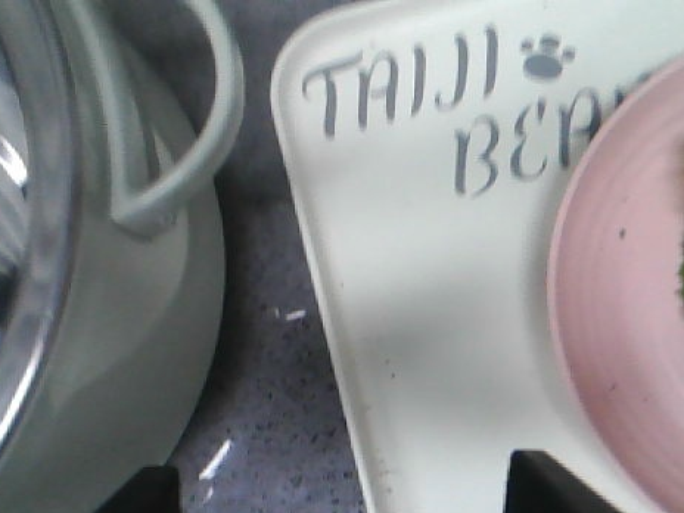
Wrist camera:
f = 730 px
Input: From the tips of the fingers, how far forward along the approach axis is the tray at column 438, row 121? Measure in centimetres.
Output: approximately 20.3 centimetres
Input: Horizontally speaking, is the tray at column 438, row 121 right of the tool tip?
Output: yes
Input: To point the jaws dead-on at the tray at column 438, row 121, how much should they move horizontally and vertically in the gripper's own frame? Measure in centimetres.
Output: right: 4.4 centimetres, then up: 3.9 centimetres
